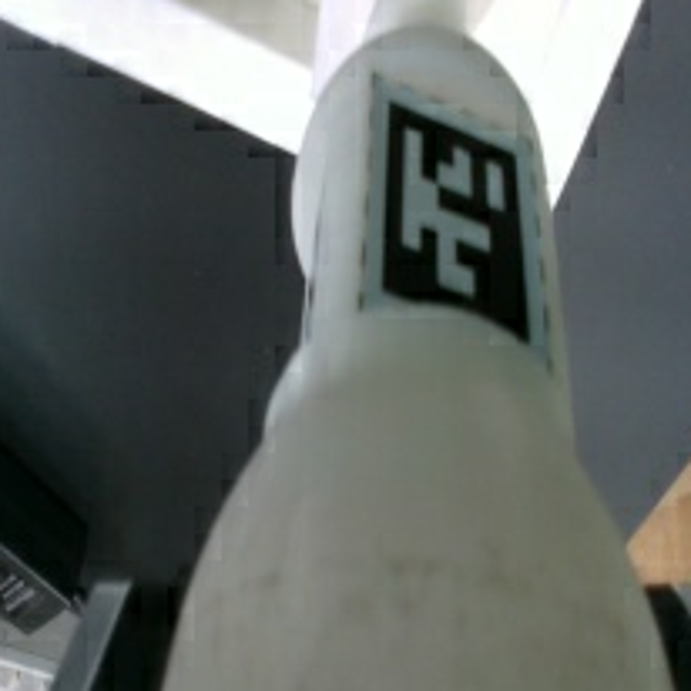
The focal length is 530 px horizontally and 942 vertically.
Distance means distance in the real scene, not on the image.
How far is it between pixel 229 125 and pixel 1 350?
0.516 ft

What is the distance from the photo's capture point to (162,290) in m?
0.26

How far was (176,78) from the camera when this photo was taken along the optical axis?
17.7cm

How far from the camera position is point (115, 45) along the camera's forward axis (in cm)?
17.3

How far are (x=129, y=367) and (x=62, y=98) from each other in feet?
0.30

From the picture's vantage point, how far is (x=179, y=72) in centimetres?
17.6

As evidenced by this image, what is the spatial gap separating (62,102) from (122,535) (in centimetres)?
19.0

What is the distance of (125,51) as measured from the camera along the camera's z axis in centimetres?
17.3

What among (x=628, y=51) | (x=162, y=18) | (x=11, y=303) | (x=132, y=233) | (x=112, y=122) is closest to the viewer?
(x=162, y=18)

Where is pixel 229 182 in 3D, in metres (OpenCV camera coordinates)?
(-0.050, -0.039, 0.230)

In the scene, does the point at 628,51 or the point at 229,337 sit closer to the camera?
the point at 628,51

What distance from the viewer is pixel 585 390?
0.898 feet

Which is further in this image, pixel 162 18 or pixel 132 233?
pixel 132 233

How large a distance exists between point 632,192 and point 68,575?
33.4 cm

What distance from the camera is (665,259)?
0.23 metres

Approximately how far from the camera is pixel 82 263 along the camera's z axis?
0.26 meters

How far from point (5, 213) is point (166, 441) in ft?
0.35

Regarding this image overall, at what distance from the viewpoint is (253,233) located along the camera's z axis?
0.24 meters

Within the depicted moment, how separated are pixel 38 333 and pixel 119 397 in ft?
0.14

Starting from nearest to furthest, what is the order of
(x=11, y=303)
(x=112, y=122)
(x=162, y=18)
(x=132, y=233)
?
(x=162, y=18) → (x=112, y=122) → (x=132, y=233) → (x=11, y=303)

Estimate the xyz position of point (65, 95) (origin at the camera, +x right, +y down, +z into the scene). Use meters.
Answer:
(-0.112, -0.056, 0.216)

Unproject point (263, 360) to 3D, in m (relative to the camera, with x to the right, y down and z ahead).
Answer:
(-0.043, 0.004, 0.277)

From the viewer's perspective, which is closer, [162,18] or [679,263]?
[162,18]
